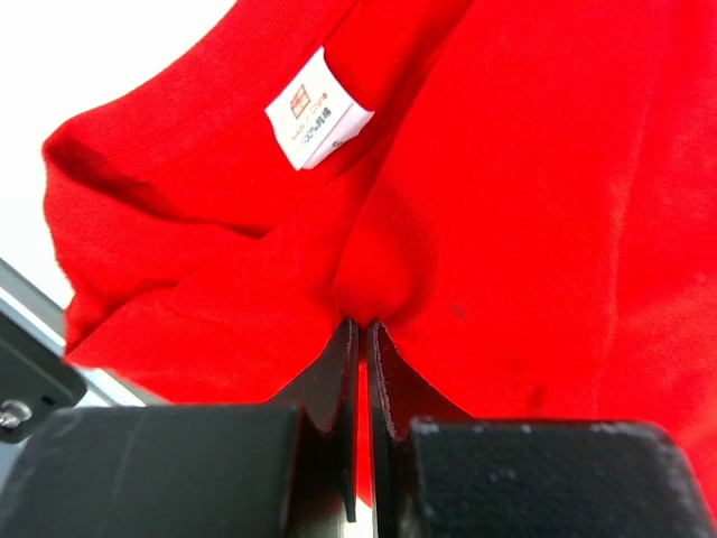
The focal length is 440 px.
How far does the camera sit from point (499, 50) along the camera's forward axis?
11.0 cm

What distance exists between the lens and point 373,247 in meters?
0.139

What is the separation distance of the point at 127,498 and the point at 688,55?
14.2 centimetres

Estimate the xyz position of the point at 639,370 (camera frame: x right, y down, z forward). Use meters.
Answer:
(0.093, 0.032, 0.150)

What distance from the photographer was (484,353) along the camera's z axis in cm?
15.1

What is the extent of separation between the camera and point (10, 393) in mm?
204

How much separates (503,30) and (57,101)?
13.6 cm

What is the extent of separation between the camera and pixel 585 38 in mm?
107

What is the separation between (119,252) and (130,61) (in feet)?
0.197

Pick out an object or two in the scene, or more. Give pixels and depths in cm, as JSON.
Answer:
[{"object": "red t-shirt", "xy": [504, 202], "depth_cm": 12.7}]

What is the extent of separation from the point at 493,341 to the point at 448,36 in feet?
0.306

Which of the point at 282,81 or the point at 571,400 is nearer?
the point at 282,81

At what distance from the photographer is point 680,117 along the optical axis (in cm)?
11.5

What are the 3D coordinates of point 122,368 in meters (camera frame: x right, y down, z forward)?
(-0.092, 0.035, 0.164)

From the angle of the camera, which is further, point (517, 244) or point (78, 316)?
point (78, 316)

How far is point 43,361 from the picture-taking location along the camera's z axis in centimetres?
19.3

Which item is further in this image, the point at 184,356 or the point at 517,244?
the point at 184,356

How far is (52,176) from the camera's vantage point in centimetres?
13.7
